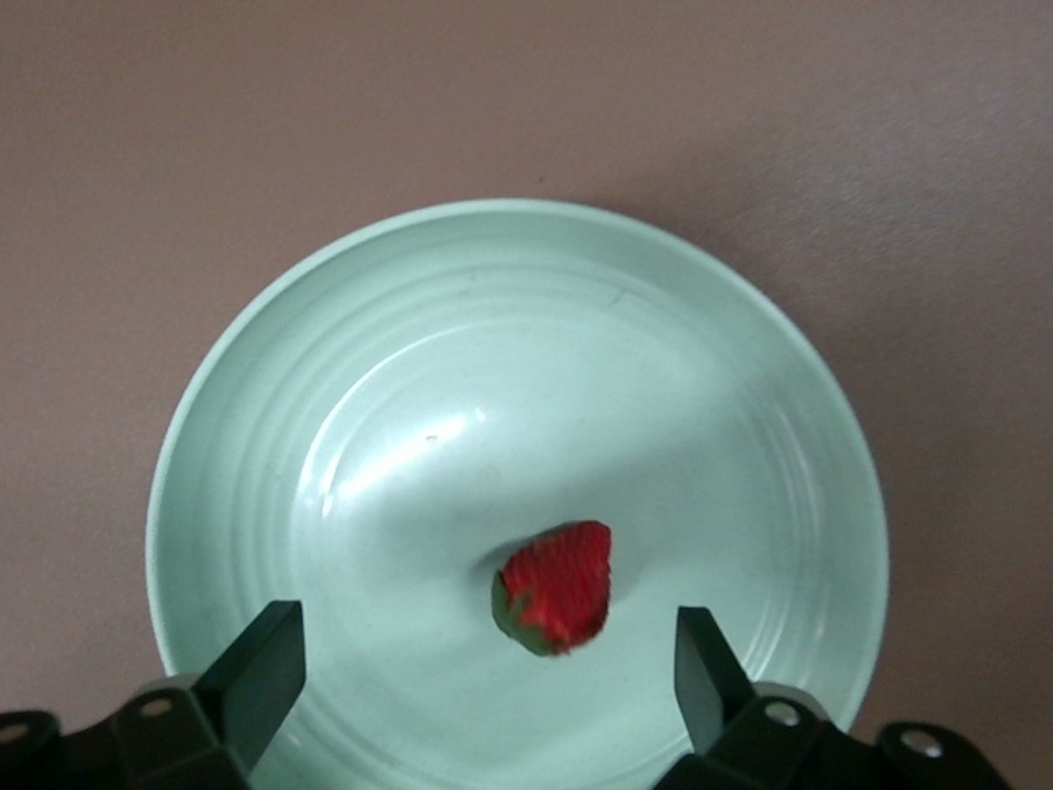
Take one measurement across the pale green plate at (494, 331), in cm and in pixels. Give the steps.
Physical size ~ 19.3 cm
Edge pixels: (152, 495), (881, 495)
Size in pixels = 881 - 152 = 729 px
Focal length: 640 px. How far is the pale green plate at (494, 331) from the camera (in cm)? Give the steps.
Depth = focal length * physical size / size in pixels = 640 * 19.3 / 729 = 16.9 cm
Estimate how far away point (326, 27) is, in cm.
18.5
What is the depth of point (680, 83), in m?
0.18
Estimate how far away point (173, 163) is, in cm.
19.0
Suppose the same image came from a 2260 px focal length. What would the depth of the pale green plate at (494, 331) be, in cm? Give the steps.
Depth = focal length * physical size / size in pixels = 2260 * 19.3 / 729 = 59.8 cm
